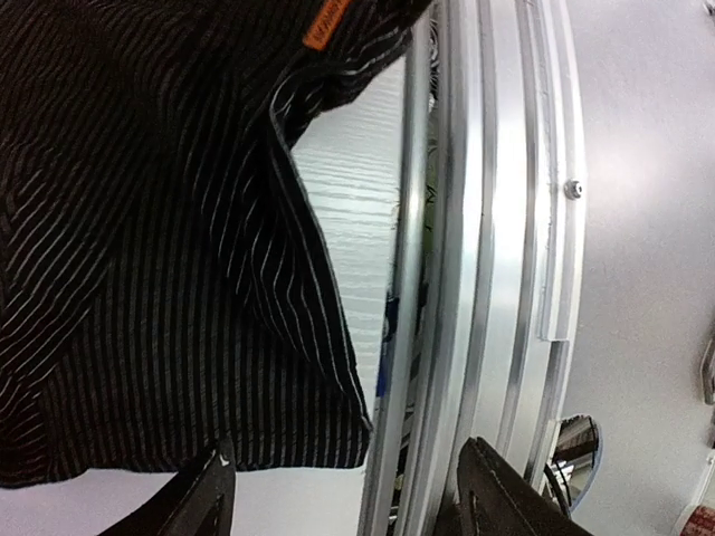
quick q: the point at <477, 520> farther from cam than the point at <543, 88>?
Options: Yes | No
No
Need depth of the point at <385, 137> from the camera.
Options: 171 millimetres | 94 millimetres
171 millimetres
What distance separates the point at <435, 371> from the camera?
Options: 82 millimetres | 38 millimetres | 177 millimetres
177 millimetres
